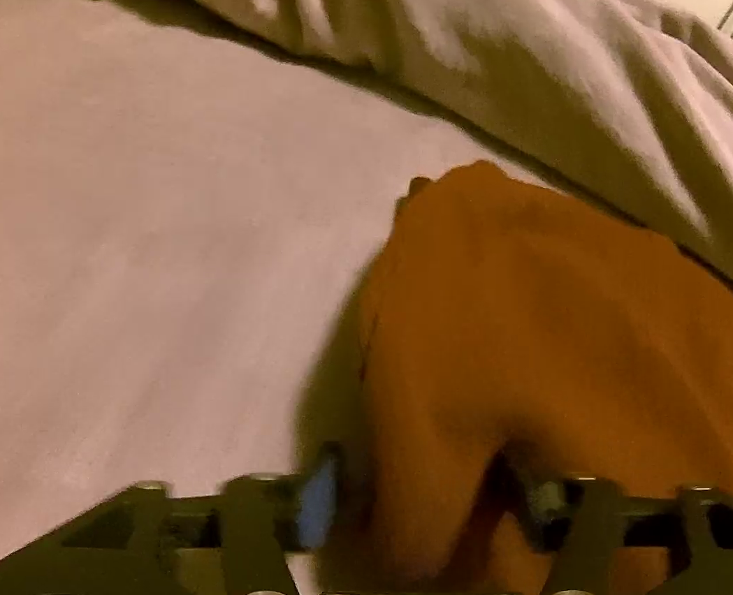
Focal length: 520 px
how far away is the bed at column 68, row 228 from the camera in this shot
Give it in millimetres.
about 198 millimetres

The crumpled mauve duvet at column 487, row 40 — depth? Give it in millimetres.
about 301 millimetres

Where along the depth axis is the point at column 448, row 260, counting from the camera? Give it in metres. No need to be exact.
about 0.19 metres

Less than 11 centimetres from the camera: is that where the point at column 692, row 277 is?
no

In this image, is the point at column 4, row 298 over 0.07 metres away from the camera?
yes

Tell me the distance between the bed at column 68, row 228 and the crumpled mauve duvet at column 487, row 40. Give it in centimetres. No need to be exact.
about 27 centimetres

